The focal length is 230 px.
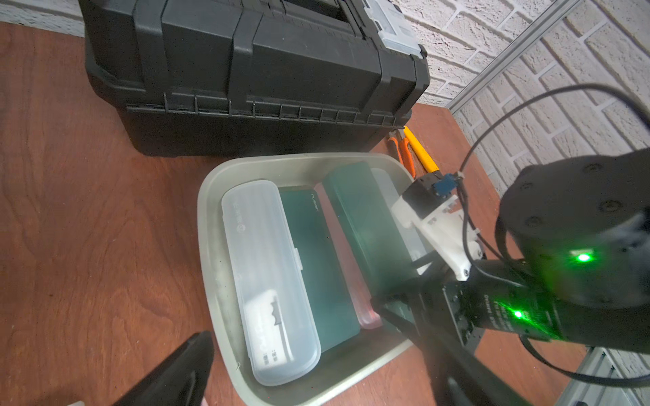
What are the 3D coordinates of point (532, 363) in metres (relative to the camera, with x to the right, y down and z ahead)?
(0.410, 0.279, 0.437)

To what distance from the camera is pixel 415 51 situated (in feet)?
1.093

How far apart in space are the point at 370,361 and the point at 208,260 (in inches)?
7.68

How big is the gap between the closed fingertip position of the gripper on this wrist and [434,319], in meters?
0.148

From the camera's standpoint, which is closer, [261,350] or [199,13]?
[199,13]

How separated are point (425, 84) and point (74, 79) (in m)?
0.478

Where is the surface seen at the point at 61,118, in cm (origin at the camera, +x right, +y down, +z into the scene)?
(-31.0, -10.3, 27.2)

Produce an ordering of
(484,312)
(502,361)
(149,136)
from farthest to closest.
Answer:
(502,361), (149,136), (484,312)

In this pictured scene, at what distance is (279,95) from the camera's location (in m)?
0.267

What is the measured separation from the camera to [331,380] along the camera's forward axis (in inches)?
8.92

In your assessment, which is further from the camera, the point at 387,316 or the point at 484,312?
the point at 387,316

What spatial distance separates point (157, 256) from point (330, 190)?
22.2 centimetres

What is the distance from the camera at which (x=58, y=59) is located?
0.299 m

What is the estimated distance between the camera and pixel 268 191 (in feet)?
0.979

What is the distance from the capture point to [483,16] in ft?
1.730

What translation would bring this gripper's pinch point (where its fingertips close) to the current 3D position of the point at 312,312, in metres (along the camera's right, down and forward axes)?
(-0.009, 0.065, 0.176)

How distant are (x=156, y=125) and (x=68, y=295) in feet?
0.573

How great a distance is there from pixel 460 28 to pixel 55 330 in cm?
82.8

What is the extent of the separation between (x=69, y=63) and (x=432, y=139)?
0.732 m

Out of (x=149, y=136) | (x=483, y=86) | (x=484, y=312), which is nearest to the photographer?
(x=484, y=312)

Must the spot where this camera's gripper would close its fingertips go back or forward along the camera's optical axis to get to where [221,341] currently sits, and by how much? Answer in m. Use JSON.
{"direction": "forward", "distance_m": 0.100}

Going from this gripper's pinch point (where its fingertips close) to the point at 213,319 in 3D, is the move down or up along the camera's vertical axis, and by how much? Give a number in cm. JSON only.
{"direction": "down", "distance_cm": 4.1}

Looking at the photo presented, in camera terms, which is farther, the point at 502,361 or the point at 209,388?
the point at 502,361

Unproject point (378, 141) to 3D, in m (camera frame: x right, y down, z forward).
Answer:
(0.107, -0.118, 0.422)

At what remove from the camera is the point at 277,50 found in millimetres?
222

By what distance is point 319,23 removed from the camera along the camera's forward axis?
0.831 ft

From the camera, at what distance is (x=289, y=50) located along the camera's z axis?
227 millimetres
